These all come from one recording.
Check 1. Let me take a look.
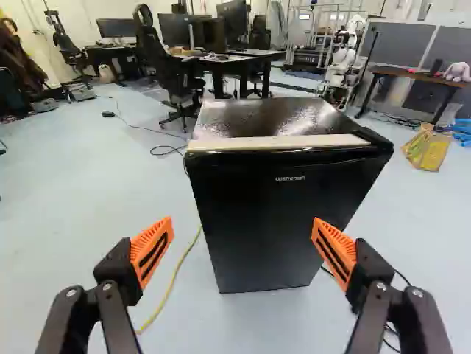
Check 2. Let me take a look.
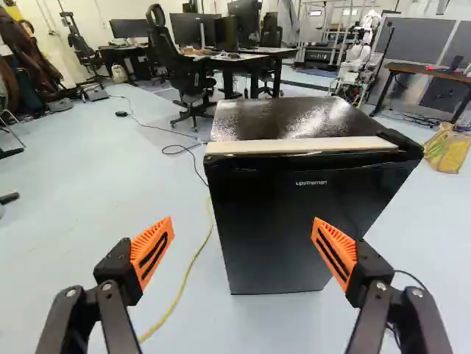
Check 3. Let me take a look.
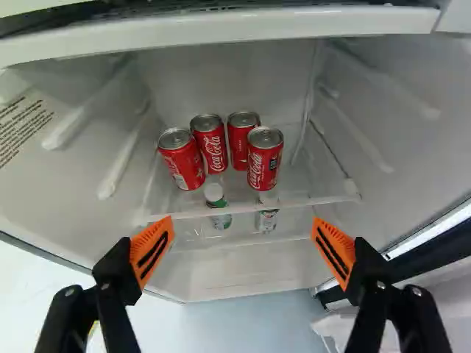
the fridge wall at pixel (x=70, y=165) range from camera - 7.4 inches.
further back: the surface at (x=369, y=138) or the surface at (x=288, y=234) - The surface at (x=288, y=234).
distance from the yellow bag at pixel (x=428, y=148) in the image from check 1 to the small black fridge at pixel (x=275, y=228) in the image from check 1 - 83.5 inches.
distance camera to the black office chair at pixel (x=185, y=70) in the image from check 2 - 72.1 inches.
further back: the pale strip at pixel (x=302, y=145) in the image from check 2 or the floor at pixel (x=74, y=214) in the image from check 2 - The floor.
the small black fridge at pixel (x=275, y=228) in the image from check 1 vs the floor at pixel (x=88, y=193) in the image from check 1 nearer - The small black fridge.
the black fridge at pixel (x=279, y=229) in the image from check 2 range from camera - 20.4 inches.
